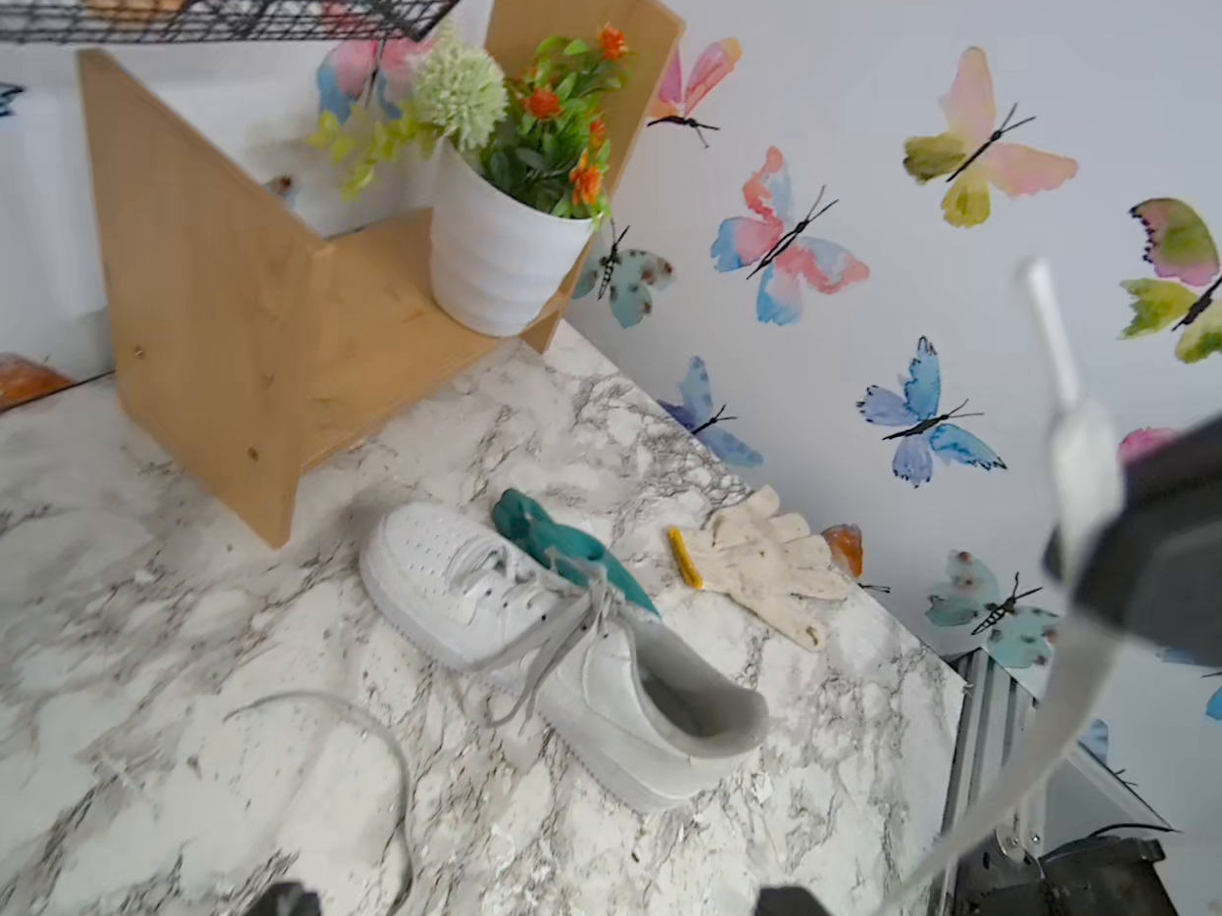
- how long the white sneaker near (659, 724) in real life
Round it.
- about 0.26m
- Measure the width of the white sneaker near (659, 724) from the image. Round it.
- about 0.09m
- How do the teal glove near (522, 520) and the white sneaker near (659, 724) compare, which is closer to the camera?
- the white sneaker
